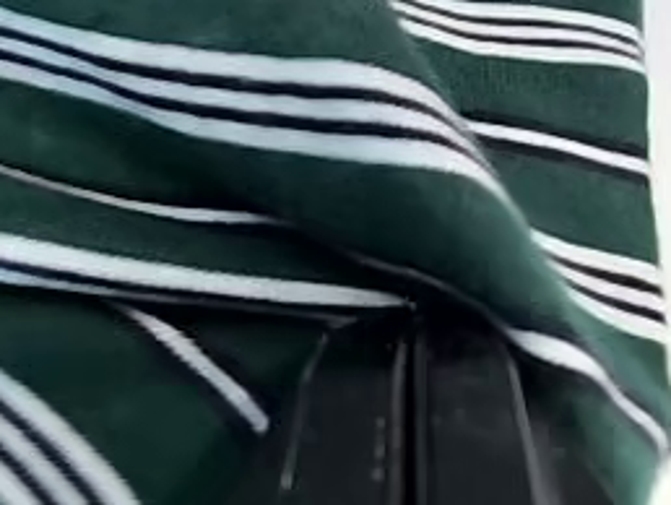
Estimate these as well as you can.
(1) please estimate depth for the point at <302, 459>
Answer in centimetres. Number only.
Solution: 7.0
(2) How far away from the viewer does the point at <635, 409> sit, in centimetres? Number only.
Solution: 9.3
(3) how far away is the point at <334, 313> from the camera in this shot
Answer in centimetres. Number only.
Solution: 9.2
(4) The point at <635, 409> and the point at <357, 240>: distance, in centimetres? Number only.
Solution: 4.0
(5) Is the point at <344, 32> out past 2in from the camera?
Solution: yes
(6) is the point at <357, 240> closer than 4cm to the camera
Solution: no
